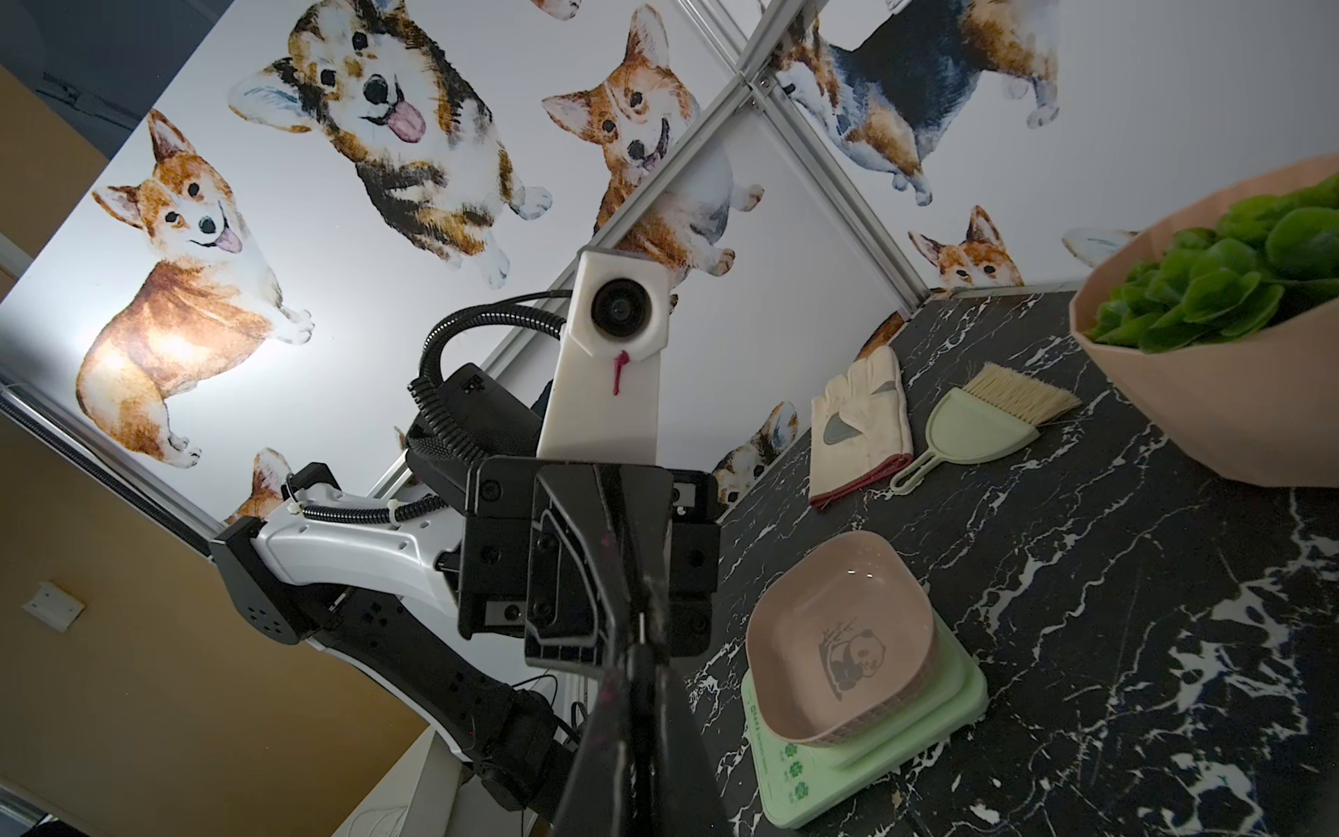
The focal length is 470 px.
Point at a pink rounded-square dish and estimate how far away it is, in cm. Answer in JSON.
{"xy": [839, 643], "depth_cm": 37.5}
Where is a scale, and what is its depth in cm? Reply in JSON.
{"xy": [806, 777], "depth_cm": 33.9}
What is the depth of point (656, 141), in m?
0.719
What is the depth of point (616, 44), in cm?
69.1
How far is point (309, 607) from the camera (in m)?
0.389
